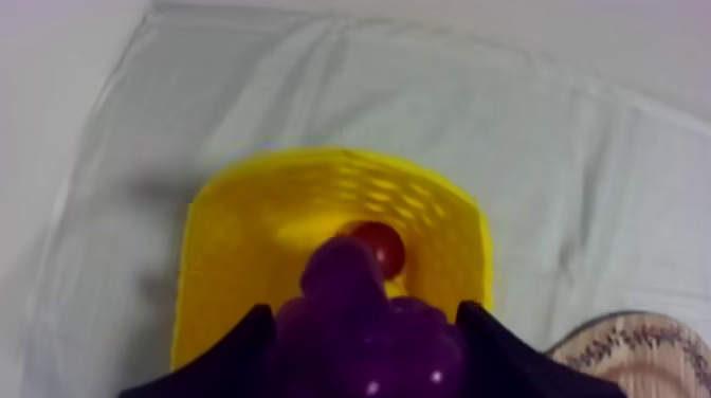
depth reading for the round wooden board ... 327 mm
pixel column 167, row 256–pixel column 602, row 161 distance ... 457 mm
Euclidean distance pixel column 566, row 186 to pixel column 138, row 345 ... 451 mm
